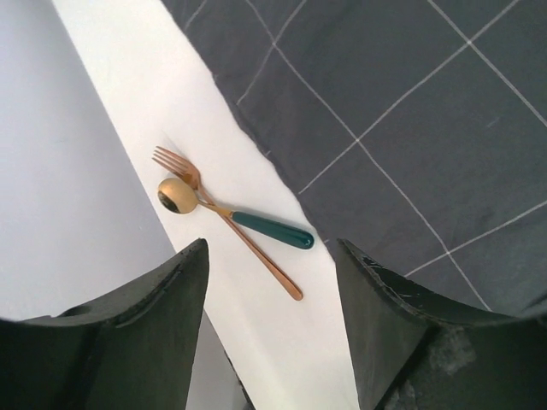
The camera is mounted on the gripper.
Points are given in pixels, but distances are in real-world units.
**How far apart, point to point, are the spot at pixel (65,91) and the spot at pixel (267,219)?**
Roughly 38.1 cm in a straight line.

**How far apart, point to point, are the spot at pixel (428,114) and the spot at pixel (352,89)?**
Roughly 5.5 cm in a straight line.

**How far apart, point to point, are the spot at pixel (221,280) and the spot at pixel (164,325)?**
Roughly 27.7 cm in a straight line.

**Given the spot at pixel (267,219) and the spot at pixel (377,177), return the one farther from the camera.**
The more distant is the spot at pixel (267,219).

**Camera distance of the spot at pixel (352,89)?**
Roughly 23.3 cm from the viewpoint.

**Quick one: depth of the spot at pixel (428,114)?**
Roughly 21.0 cm.

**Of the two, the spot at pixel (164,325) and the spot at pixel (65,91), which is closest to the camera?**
The spot at pixel (164,325) is nearer the lens.

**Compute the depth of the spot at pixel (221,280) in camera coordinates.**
Approximately 36.1 cm.

